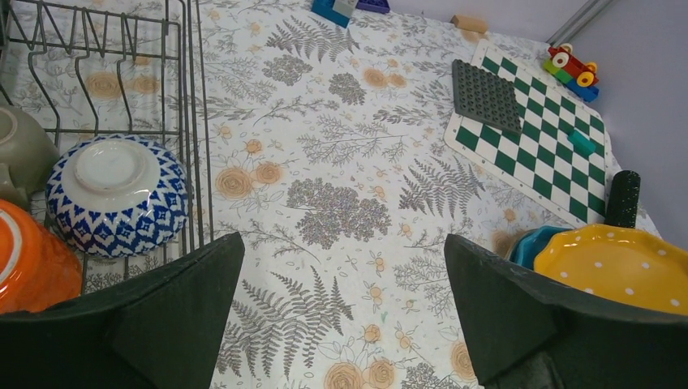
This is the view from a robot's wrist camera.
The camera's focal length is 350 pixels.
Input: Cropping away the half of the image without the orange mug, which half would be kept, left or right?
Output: Left
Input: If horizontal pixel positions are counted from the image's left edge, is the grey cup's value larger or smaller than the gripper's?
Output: Smaller
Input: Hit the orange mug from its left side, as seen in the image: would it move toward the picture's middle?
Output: Yes
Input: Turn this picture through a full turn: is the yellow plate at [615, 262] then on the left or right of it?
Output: Right
